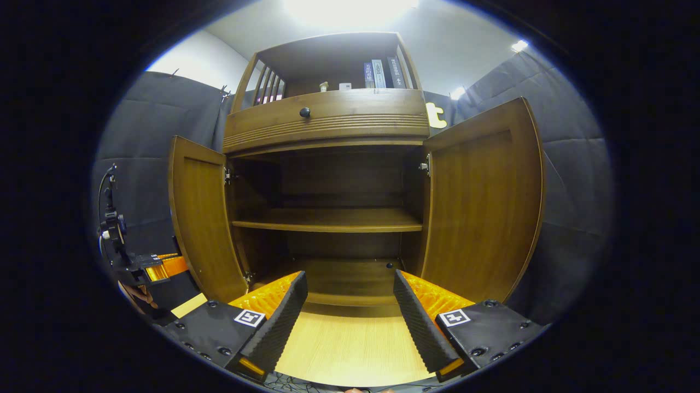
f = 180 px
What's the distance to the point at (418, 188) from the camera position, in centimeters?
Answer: The point at (418, 188) sits about 44.9 cm away.
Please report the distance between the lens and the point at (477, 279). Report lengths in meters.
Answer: About 0.169 m from the camera.
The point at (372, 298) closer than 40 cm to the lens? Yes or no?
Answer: no
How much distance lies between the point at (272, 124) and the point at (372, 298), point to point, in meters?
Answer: They're about 0.639 m apart.
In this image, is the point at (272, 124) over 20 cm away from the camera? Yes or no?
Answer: yes
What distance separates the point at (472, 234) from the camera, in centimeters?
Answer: The camera is 20.2 cm from the point at (472, 234).
